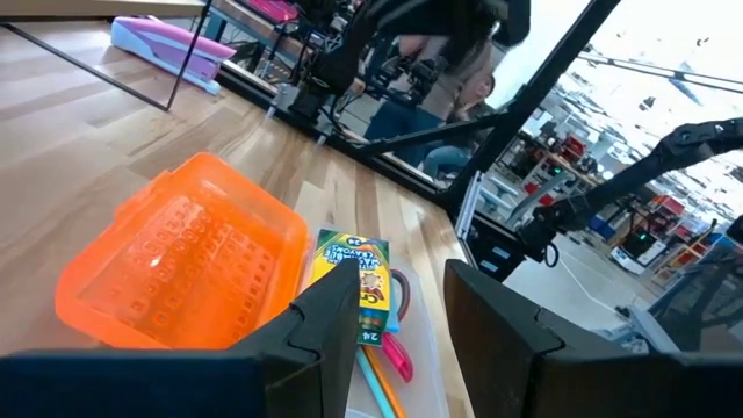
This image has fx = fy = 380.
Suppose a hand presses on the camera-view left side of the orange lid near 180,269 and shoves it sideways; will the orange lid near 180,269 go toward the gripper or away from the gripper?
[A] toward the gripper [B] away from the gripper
A
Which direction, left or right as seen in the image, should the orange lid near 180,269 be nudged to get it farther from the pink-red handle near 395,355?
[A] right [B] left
B
